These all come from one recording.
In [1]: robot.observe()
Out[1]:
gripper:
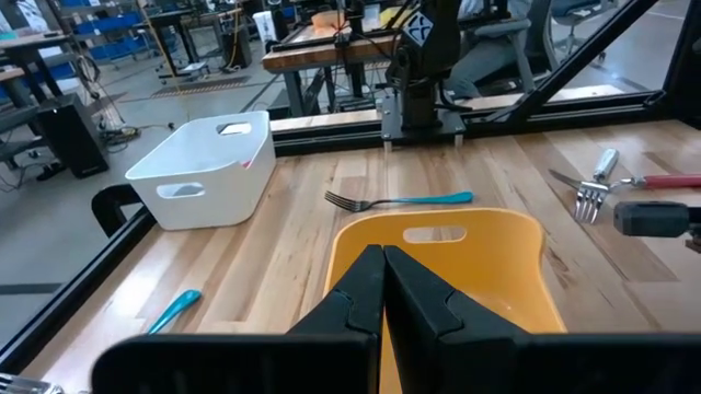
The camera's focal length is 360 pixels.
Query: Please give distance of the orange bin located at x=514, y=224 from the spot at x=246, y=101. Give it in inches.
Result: 156.5 inches.
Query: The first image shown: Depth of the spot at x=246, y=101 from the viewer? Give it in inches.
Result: 151.9 inches.
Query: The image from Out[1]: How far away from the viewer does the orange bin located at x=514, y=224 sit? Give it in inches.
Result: 10.1 inches.
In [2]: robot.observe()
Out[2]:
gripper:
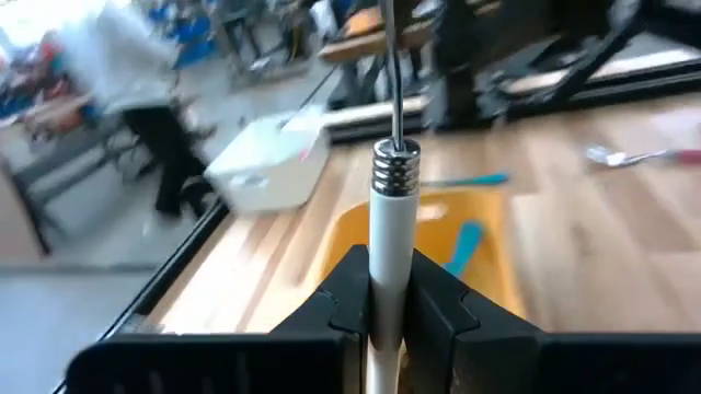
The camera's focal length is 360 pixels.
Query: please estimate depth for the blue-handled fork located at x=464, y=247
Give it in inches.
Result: 12.0 inches.
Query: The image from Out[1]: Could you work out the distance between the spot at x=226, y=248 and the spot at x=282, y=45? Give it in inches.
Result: 54.9 inches.
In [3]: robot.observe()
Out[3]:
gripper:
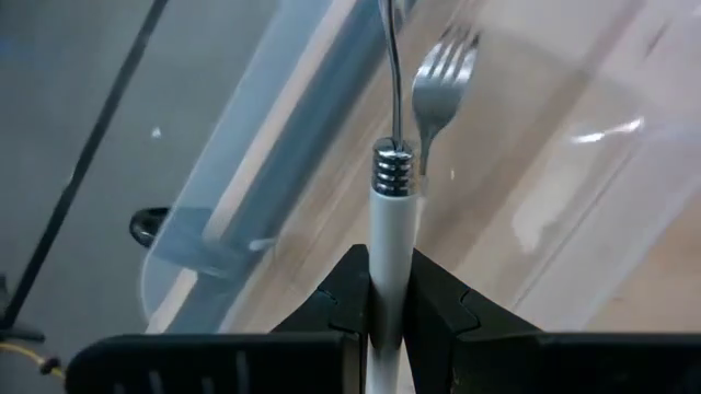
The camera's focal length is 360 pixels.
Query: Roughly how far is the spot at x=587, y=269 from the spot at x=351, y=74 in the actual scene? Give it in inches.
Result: 5.7 inches.
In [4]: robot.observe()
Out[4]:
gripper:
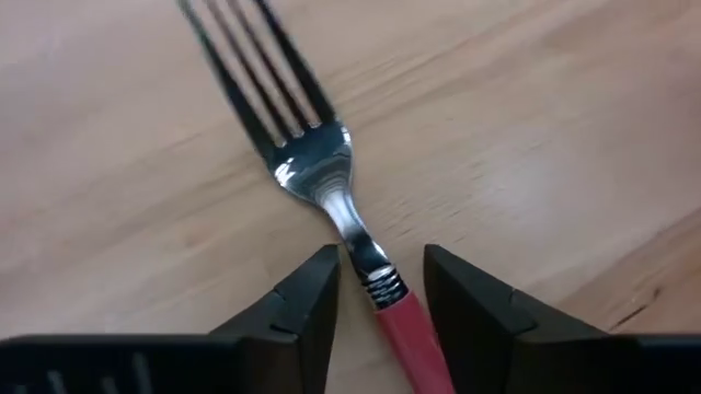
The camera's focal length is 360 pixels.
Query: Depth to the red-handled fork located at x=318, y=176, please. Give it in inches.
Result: 4.2 inches.
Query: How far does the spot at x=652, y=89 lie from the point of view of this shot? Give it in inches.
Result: 4.3 inches.
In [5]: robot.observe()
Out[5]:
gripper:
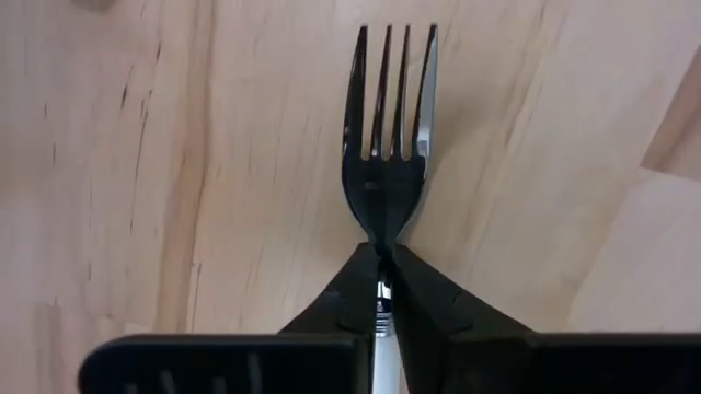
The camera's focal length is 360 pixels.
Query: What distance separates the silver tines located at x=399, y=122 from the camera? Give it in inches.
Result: 3.4 inches.
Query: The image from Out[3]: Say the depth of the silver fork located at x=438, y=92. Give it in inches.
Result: 5.7 inches.
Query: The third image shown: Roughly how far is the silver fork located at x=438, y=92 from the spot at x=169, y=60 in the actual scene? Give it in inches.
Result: 61.4 inches.
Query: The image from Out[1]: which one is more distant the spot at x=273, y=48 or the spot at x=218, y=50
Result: The spot at x=218, y=50.
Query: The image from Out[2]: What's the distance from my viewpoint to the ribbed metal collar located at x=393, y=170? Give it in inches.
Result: 2.8 inches.
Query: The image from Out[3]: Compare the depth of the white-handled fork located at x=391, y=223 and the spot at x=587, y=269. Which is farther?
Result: The spot at x=587, y=269.
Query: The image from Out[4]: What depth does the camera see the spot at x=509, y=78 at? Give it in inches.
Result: 4.3 inches.
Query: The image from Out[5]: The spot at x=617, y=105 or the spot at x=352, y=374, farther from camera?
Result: The spot at x=617, y=105.
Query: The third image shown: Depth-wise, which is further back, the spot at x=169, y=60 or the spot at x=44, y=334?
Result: The spot at x=44, y=334.
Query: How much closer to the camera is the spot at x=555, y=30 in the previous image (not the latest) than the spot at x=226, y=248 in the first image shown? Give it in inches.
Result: 11.5 inches.
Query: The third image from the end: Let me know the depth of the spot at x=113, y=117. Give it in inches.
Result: 59.1 inches.
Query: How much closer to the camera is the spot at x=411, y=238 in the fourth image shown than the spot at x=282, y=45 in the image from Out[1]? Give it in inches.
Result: 57.5 inches.
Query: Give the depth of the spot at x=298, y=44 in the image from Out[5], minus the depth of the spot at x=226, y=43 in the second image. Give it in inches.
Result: -217.0 inches.
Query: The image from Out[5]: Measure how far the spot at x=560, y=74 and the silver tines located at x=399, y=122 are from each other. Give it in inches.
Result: 1.6 inches.
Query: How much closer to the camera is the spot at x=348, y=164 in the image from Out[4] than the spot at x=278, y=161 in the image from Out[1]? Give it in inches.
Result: 18.6 inches.
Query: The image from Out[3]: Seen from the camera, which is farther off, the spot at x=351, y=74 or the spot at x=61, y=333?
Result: The spot at x=61, y=333.
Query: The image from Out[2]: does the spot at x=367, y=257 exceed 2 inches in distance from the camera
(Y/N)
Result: Y.
